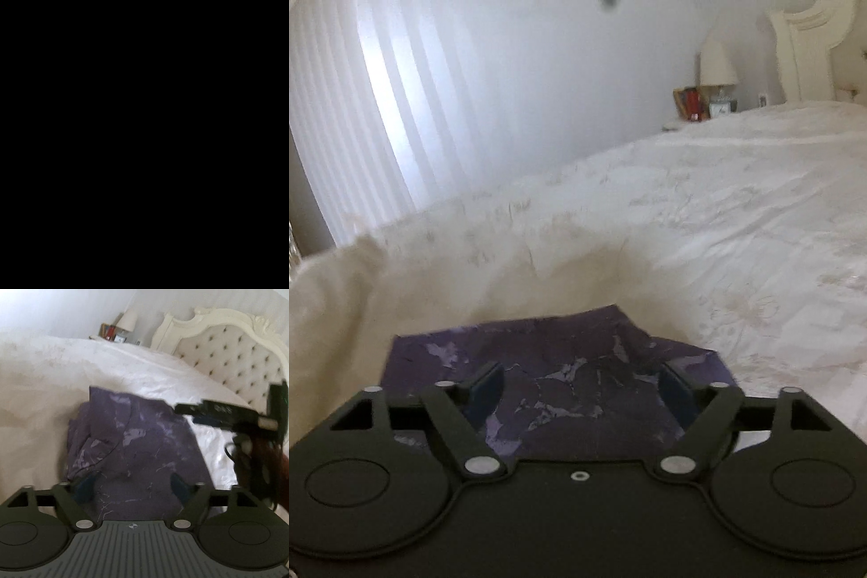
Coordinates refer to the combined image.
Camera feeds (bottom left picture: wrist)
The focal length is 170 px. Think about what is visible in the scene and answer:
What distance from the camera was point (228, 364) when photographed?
1.23 metres

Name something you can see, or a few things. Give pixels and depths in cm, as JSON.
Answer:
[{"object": "white bedspread", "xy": [23, 400], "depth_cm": 21.5}, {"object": "cream tufted headboard", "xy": [230, 353], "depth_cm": 117.9}, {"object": "lamp", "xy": [127, 320], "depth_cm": 138.2}]

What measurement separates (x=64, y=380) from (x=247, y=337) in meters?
1.50

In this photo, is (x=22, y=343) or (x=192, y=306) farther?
(x=192, y=306)

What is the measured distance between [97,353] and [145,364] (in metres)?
0.30

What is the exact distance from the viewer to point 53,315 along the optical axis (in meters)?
0.90

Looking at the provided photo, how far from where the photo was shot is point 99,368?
469 millimetres

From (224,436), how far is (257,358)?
3.625ft

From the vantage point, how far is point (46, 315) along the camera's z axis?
851mm

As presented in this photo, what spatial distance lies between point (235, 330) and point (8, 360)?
1.58 metres

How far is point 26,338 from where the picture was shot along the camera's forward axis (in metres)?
0.38

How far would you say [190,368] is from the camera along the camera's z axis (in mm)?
1222

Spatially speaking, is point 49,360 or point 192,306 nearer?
point 49,360

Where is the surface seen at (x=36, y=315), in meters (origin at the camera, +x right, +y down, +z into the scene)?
(-0.778, -0.892, 0.784)

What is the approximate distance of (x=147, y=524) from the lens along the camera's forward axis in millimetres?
62

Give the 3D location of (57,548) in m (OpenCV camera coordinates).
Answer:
(-0.030, 0.040, 0.041)

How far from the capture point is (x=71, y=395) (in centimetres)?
29.1

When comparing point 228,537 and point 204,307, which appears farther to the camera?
point 204,307
